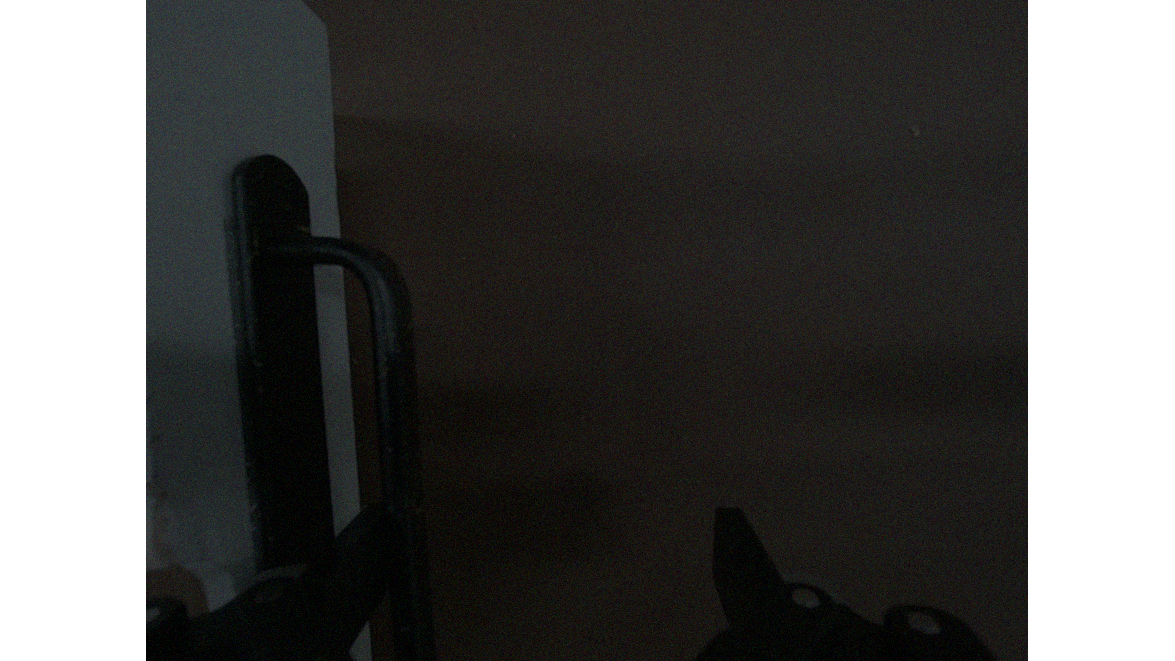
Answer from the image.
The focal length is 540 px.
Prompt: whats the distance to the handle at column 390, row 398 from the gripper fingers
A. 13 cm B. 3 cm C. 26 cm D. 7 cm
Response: D

